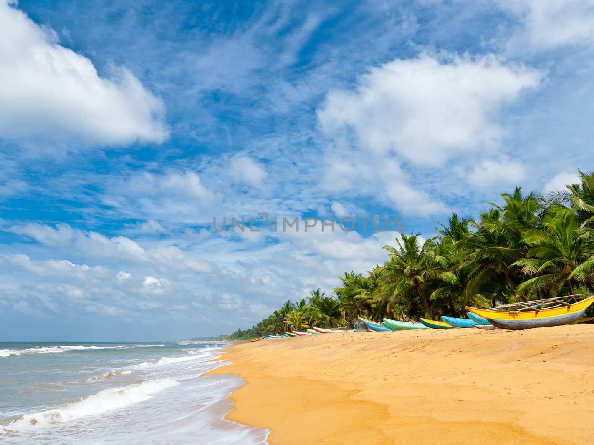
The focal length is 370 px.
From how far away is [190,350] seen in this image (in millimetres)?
57206

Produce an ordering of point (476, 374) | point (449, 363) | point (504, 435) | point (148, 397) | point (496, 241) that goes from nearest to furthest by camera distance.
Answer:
point (504, 435) < point (476, 374) < point (449, 363) < point (148, 397) < point (496, 241)

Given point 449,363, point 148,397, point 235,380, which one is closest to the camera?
point 449,363

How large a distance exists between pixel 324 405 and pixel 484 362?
4164 mm

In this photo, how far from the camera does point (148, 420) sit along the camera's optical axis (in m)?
8.09

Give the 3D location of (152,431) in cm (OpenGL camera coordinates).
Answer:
(-268, -391, -705)

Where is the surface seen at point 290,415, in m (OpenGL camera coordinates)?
(-0.11, -3.57, -6.90)

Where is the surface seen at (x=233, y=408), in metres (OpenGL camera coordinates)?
(-1.43, -4.20, -8.43)

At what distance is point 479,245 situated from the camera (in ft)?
74.6

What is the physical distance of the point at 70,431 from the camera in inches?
309

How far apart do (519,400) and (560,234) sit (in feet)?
51.7

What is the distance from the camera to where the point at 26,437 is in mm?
7624

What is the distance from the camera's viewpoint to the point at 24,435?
780 centimetres

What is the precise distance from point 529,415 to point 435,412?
4.05ft

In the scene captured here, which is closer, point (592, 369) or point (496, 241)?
point (592, 369)

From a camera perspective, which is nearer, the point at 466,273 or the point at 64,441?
the point at 64,441

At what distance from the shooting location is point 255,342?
6234 cm

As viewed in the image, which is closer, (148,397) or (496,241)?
(148,397)

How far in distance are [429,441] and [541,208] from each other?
22.3 meters

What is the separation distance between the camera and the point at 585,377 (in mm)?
5919

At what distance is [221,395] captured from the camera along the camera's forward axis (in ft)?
35.3

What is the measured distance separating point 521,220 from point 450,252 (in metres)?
7.28

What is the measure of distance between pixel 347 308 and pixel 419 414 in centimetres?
4527
